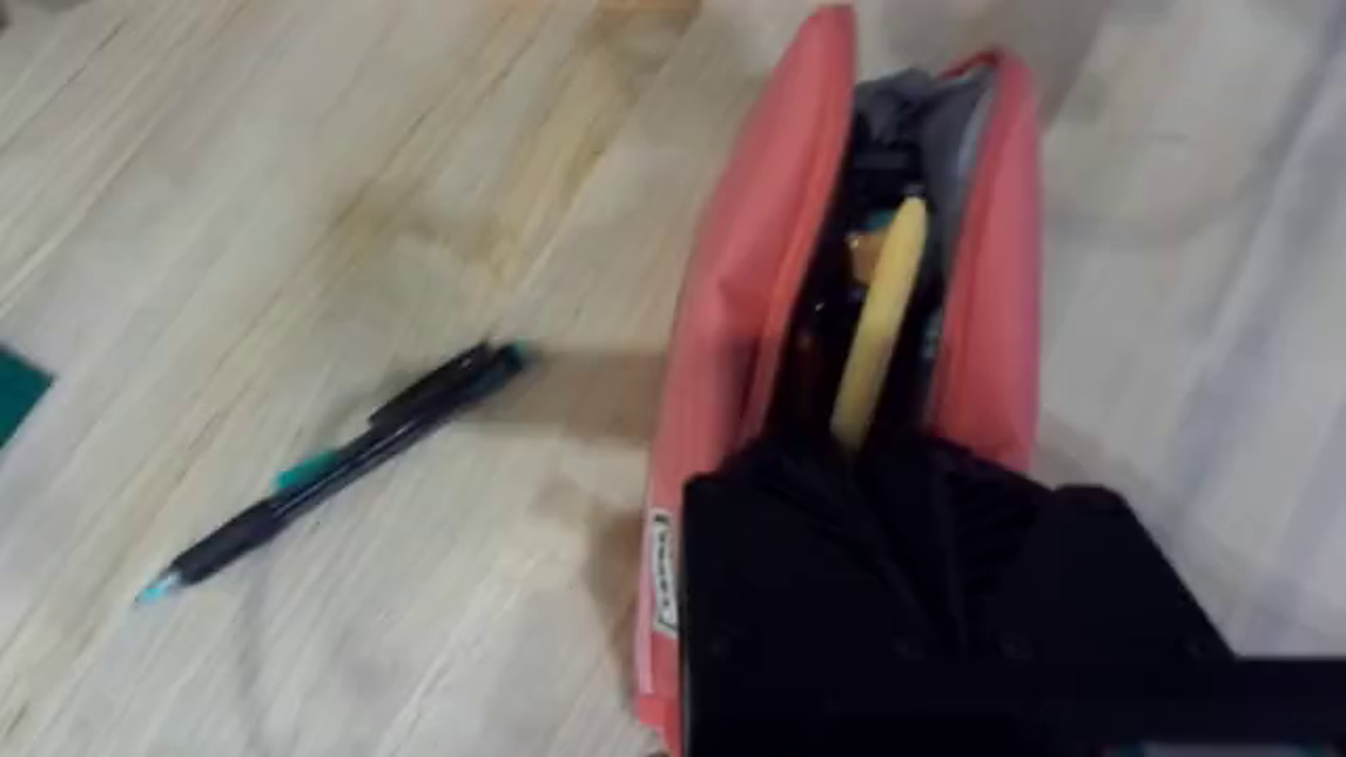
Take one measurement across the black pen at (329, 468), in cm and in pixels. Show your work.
True span ≈ 14.5 cm
Opposite edges: (135, 599), (514, 346)
Apparent span = √((514 - 135)² + (599 - 346)²) = 456 px
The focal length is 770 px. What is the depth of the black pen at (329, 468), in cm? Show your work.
Distance = focal length · true span / apparent span = 770 · 14.5 / 456 = 24.5 cm
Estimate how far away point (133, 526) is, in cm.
25.0
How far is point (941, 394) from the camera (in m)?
0.195
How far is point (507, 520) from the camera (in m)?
0.259
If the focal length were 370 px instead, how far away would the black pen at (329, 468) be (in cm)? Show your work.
Distance = focal length · true span / apparent span = 370 · 14.5 / 456 = 11.8 cm
